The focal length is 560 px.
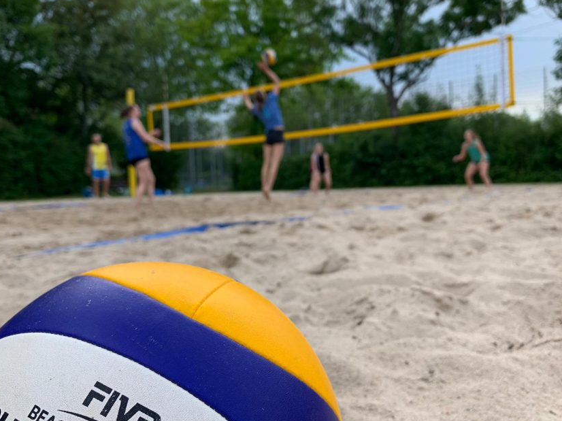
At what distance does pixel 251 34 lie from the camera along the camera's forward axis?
24478mm

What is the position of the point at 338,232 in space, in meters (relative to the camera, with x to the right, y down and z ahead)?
(0.41, 0.16, 3.99)

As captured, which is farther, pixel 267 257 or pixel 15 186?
pixel 15 186

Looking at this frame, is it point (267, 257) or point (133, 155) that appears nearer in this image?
point (267, 257)

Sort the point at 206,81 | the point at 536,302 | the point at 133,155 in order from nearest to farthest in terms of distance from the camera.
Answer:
the point at 536,302 → the point at 133,155 → the point at 206,81

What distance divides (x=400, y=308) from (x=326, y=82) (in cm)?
2087

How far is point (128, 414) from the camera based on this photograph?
36.8 inches

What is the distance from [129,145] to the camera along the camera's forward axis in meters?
7.56

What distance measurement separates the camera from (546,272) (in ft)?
8.79

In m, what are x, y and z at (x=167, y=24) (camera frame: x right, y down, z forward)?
(-5.76, -9.43, 28.31)

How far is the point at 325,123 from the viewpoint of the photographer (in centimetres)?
1810

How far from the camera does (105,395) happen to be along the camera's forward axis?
3.12ft

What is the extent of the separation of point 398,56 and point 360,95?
7.85ft

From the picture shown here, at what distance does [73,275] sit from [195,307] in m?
1.97

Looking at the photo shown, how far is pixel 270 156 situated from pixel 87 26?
17513 mm

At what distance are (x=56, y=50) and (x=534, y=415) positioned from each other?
22114mm

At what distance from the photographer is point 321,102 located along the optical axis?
18.7 m

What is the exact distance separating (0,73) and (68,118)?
11.7 feet

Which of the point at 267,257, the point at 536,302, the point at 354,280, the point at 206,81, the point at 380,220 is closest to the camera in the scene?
the point at 536,302

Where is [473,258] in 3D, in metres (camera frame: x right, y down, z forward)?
(1.06, 0.27, 3.09)

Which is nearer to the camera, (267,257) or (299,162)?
(267,257)

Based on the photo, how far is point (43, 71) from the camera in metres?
19.9

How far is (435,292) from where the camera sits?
2.51 metres
